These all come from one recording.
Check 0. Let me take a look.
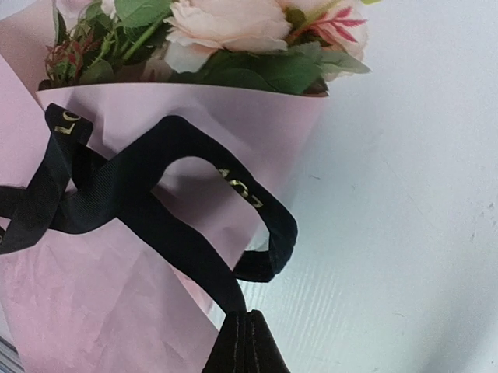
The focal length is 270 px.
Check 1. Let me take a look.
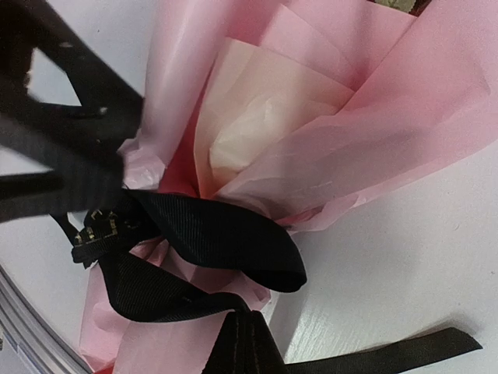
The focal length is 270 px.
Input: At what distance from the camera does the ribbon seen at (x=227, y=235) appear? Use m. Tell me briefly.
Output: Roughly 0.096 m.
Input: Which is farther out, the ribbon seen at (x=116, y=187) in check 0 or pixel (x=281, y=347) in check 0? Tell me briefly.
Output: Pixel (x=281, y=347) in check 0.
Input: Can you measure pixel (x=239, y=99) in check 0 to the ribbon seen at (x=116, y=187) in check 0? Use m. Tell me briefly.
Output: About 0.072 m, straight-line.
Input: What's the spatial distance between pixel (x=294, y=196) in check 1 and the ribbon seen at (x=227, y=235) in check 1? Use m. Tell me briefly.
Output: Approximately 0.030 m.
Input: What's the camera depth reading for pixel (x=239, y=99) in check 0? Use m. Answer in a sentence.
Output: I'd say 0.118 m.
